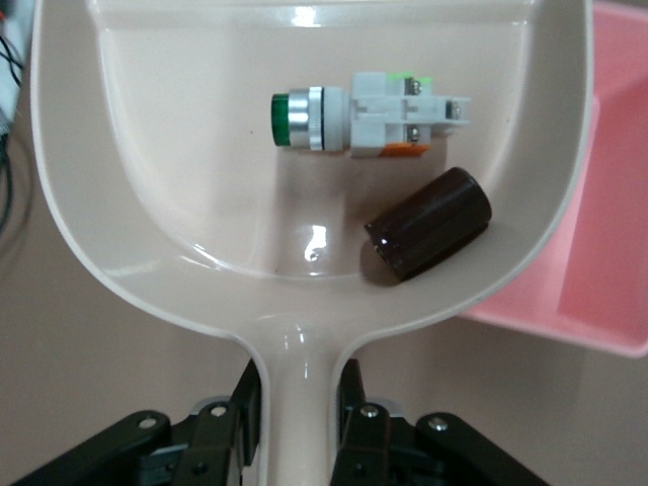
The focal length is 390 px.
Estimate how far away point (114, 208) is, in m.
0.183
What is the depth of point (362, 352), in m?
0.372
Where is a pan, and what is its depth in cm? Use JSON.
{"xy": [152, 152], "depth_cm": 20.3}
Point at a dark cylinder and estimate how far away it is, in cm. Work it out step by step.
Position in the image: (430, 223)
Edge pixels: (380, 257), (482, 190)
Apparent size = sqrt((482 - 380)**2 + (257 - 190)**2) = 122 px
Actual size ~ 5.4 cm
Distance = focal length * actual size / apparent size = 390 * 5.4 / 122 = 17.3 cm
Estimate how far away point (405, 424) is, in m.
0.120
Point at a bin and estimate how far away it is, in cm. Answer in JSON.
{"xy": [609, 223], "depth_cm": 32.1}
